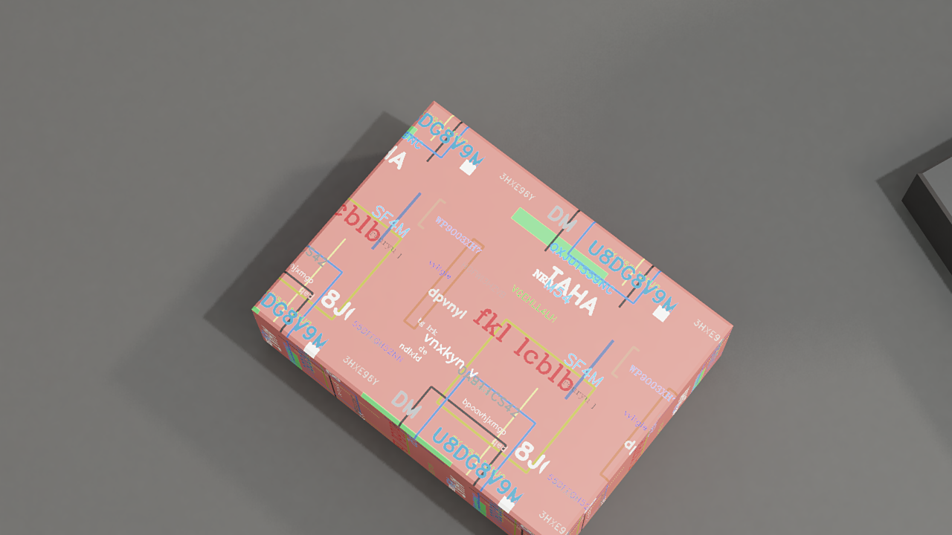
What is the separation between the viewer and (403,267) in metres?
0.47

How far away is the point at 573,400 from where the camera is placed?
1.501ft

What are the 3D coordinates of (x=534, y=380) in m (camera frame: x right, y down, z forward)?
(0.013, 0.025, 0.459)

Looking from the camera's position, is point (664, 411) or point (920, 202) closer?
point (664, 411)

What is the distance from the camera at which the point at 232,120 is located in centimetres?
50.8

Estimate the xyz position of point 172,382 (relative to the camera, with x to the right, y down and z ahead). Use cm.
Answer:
(-7.3, 2.8, 48.8)

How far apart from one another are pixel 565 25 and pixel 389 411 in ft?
0.39

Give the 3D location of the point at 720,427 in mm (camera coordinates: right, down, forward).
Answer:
(58, 38, 484)

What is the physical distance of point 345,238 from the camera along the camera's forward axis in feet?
1.54

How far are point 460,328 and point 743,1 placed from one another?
0.396ft

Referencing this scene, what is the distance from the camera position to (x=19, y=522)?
0.48 m

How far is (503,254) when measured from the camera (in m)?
0.47

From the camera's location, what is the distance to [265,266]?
497 mm

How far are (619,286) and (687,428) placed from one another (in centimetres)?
4.2

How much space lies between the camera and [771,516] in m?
0.48

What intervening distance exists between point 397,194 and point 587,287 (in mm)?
49

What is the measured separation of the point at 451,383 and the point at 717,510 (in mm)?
72

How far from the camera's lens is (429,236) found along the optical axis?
0.47 meters

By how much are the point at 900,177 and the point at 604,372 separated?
0.323 feet
